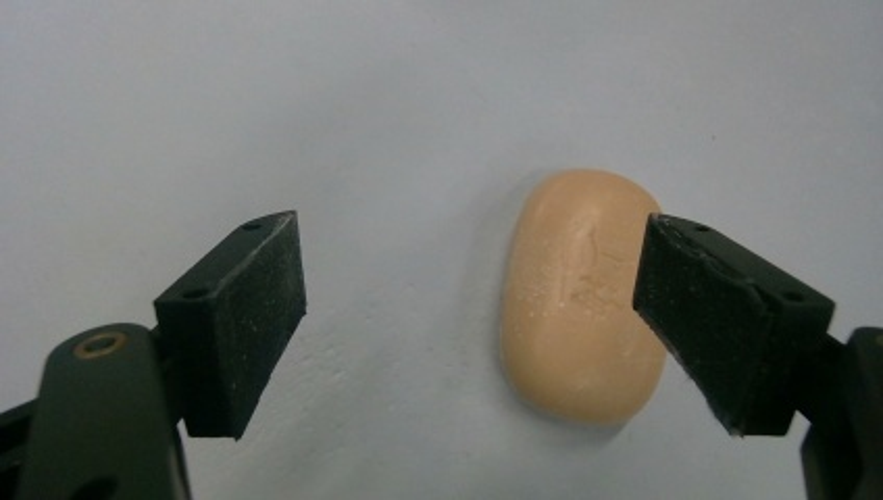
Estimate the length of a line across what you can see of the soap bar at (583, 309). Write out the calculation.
Real size ≈ 8.9 cm
Endpoints: (583, 169), (583, 419)
Size in pixels = 419 − 169 = 250 px
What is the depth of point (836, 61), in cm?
22.1
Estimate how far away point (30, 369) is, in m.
0.157
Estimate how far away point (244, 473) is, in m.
0.149
